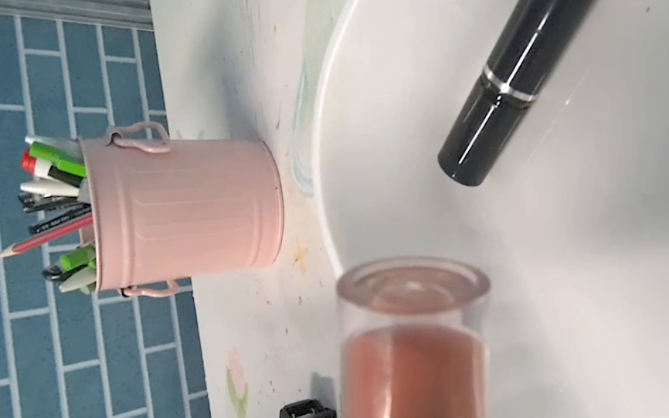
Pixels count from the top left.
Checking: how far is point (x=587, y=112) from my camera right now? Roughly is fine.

16 cm.

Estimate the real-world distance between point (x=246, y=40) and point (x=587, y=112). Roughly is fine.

31 cm.

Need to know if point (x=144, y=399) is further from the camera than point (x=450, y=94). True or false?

True.

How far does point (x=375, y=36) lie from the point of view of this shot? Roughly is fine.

17 cm.

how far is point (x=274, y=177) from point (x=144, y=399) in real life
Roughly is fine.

40 cm.

